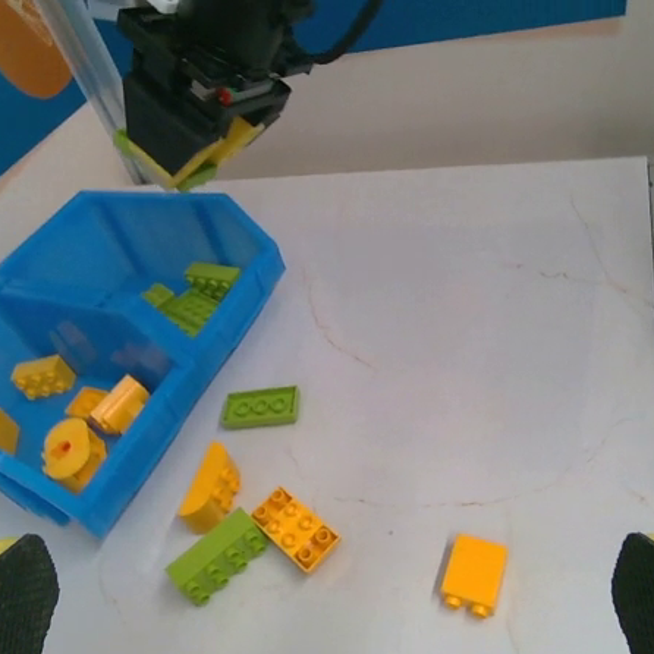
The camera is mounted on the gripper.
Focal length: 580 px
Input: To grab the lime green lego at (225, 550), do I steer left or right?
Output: left
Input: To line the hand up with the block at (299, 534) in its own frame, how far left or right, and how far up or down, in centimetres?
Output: left: 1.8; down: 20.6
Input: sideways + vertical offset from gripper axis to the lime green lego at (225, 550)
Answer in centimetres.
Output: left: 6.7; down: 21.2
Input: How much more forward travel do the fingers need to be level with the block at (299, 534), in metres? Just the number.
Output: 0.225
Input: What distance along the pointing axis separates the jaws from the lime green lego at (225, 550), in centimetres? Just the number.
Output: 21.6
